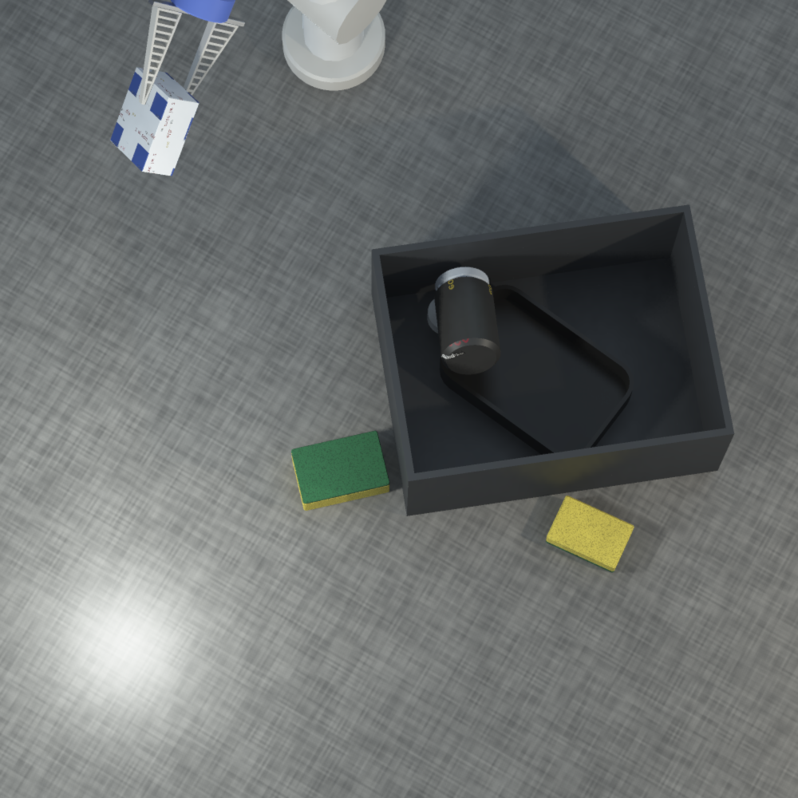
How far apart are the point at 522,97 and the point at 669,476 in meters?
0.551

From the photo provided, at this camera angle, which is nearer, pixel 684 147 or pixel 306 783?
pixel 306 783

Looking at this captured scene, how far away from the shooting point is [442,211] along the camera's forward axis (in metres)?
3.588

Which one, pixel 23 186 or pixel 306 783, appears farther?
pixel 23 186

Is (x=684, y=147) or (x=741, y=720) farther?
(x=684, y=147)

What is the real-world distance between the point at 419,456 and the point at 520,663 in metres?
0.295

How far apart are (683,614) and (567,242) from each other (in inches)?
19.22

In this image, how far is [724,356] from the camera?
353.3 centimetres

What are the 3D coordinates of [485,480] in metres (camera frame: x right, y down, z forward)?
(0.106, 0.100, 3.360)

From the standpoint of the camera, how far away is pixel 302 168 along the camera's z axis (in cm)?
360.3

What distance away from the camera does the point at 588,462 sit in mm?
3351

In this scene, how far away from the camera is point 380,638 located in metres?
3.423

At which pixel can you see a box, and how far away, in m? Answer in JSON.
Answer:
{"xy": [155, 124], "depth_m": 3.260}

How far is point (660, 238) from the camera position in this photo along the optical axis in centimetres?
349.0

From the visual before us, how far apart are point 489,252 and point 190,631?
1.981 ft

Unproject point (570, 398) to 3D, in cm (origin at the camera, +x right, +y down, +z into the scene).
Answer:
(21.9, -0.1, 350.9)

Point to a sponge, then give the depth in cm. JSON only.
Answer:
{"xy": [589, 534], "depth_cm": 343.5}

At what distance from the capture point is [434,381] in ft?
11.540

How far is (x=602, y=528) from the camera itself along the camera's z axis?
3438 millimetres
